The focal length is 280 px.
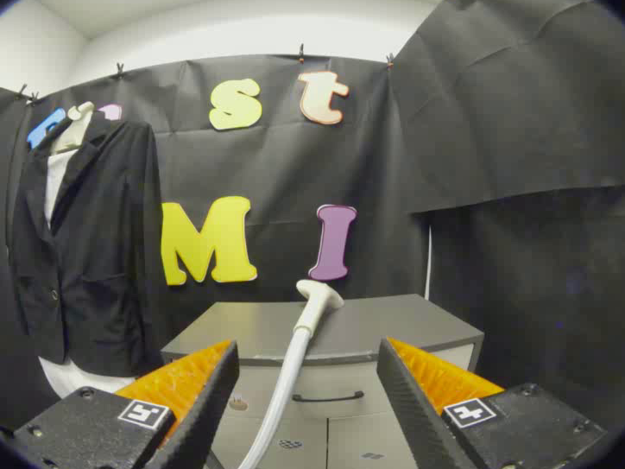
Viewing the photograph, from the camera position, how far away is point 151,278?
18.59 inches

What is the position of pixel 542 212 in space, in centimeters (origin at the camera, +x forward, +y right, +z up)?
(44.6, 50.1, 5.7)

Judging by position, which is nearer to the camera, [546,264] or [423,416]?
[423,416]

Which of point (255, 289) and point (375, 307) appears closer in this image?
point (375, 307)

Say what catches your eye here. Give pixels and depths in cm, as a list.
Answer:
- dark handle (328, 396): 39.0 cm
- grey cabinet (390, 326): 48.9 cm
- black jacket (88, 249): 41.5 cm

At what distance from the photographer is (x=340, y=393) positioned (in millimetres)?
390

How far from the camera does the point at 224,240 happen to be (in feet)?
2.87

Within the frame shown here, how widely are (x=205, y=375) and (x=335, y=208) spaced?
0.87 metres

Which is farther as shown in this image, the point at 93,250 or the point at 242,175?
the point at 242,175

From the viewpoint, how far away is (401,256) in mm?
917

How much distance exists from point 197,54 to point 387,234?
1179 mm

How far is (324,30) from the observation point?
2.923 ft

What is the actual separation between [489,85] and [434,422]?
2.451 ft

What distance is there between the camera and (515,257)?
530 mm

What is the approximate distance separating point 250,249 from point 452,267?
0.65 m

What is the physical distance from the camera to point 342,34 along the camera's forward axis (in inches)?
35.33

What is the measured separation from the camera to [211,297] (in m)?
0.88

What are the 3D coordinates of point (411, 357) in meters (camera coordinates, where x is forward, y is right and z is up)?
(0.120, 0.050, -0.070)
